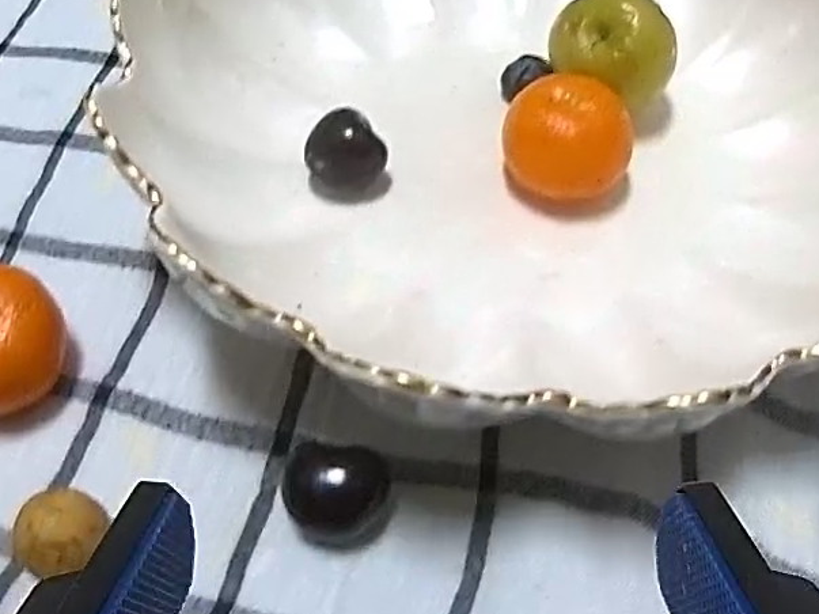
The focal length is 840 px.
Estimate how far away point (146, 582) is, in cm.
9.3
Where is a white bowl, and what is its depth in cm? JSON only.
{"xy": [787, 185], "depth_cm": 28.1}
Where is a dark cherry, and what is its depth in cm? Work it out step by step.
Pixel: (333, 492)
Opposite edges: (282, 489), (388, 501)
Size in pixels = √((388 − 282)² + (501 − 489)²) = 107 px
Actual size ≈ 2.8 cm
Distance from the camera = focal length × actual size ÷ size in pixels = 840 × 2.8 ÷ 107 = 22.0 cm
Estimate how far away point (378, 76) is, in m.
0.331
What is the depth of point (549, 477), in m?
0.230
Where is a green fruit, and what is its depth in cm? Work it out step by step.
Pixel: (613, 31)
Opposite edges: (561, 13), (674, 67)
Size in pixels = √((674 − 561)² + (67 − 13)²) = 125 px
Actual size ≈ 4.5 cm
Distance from the camera = focal length × actual size ÷ size in pixels = 840 × 4.5 ÷ 125 = 30.2 cm
